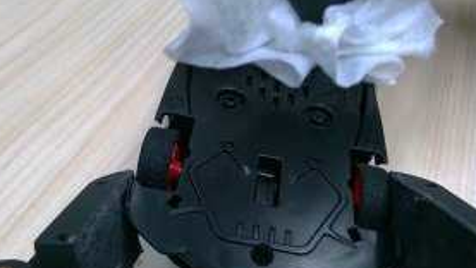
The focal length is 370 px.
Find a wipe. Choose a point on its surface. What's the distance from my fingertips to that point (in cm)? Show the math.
Where the fingertips would meet: pixel (258, 194), depth ≈ 11.4 cm
Wipe: pixel (246, 30), depth ≈ 10.9 cm
Forward = object depth - fingertip depth = 10.9 - 11.4 = -0.5 cm
Right of the fingertips ≈ -0.4 cm
Down from the fingertips ≈ -4.9 cm
Distance = √(forward² + right² + down²) = √((-0.5)² + (-0.4)² + (-4.9)²) = 4.9 cm
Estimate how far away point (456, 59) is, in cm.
18.7
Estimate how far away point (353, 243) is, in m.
0.080
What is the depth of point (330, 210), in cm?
8.2
